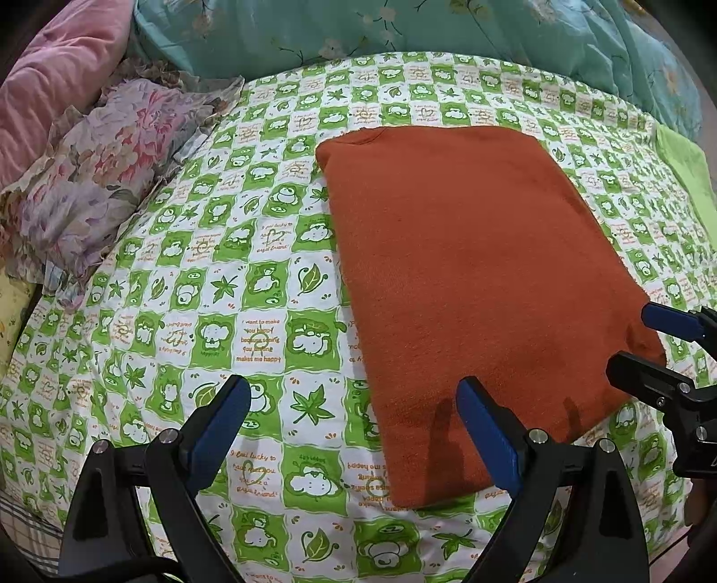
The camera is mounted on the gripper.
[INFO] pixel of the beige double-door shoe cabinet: Beige double-door shoe cabinet not found
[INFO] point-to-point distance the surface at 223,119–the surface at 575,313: 48 centimetres
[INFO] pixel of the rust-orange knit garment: 466,278
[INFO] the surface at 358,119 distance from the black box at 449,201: Not found
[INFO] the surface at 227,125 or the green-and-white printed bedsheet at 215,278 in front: The green-and-white printed bedsheet at 215,278
